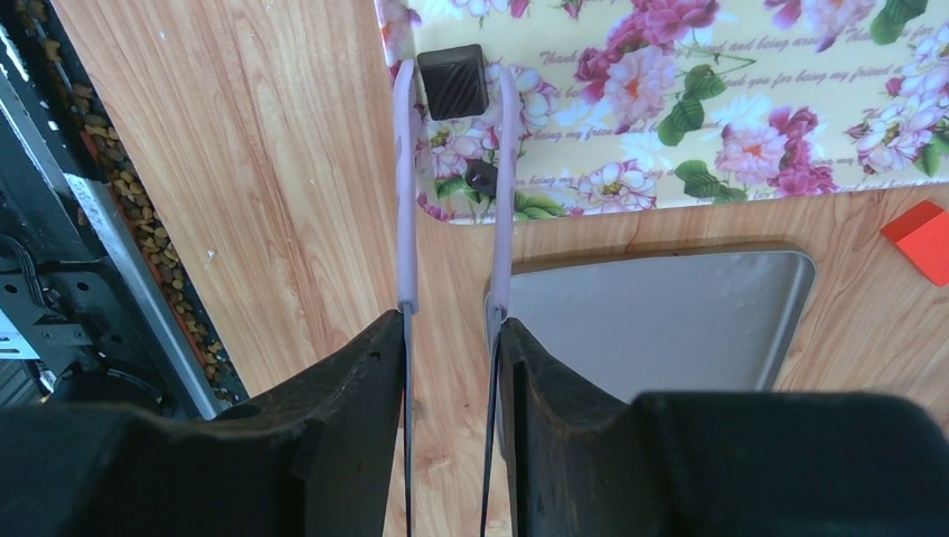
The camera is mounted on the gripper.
If the gripper pulled the small red block located at column 918, row 232 sideways toward itself, which way would the small red block located at column 918, row 232 slide, left or right, from the camera's view?
Left.
In a left-to-right scan of the image, is the floral tray located at column 703, row 101 met after or before the midpoint?
After.
